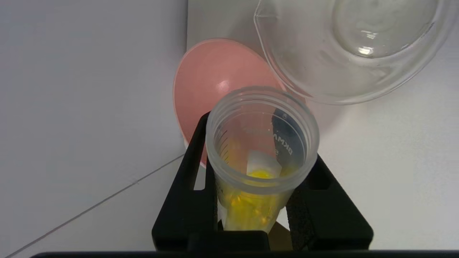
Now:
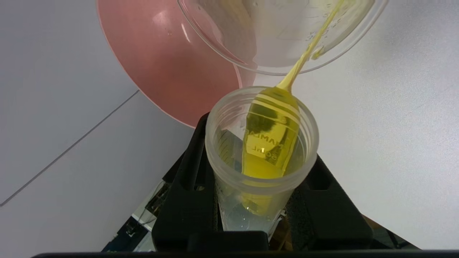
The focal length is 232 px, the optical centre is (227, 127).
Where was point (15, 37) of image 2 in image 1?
[104, 91]
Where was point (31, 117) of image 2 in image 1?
[85, 161]
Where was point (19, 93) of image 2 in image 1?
[86, 136]
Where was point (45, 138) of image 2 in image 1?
[87, 184]
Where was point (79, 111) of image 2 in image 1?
[123, 166]
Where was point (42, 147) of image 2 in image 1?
[81, 194]
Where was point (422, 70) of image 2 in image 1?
out of view
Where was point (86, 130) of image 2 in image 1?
[122, 186]
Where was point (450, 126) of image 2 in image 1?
out of view
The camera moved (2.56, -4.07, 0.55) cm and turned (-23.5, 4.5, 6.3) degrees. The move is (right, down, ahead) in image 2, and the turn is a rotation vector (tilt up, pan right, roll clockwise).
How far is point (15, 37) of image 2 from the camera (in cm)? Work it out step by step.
Same point in image 1: (104, 91)
Lens distortion: small
With the camera's turn undone = (104, 91) rotated by (23.5, -4.5, -6.3) degrees = (47, -5)
Parallax in y = -5 − 37 = -42 px
Pixels from centre = -5 − 127 = -132 px
Depth = (focal length × move down − pixels from centre × move ahead) / parallax = (232 × (-4.07) − (-132) × 0.55) / (-42) = (-944.24 − (-72.6)) / (-42) = -871.64 / (-42) = 20.8 cm
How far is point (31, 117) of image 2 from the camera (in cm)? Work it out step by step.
Same point in image 1: (85, 161)
Lens distortion: small
With the camera's turn undone = (85, 161) rotated by (23.5, -4.5, -6.3) degrees = (56, 81)
Parallax in y = 81 − 117 = -36 px
Pixels from centre = 81 − 127 = -46 px
Depth = (focal length × move down − pixels from centre × move ahead) / parallax = (232 × (-4.07) − (-46) × 0.55) / (-36) = (-944.24 − (-25.3)) / (-36) = -918.94 / (-36) = 25.5 cm
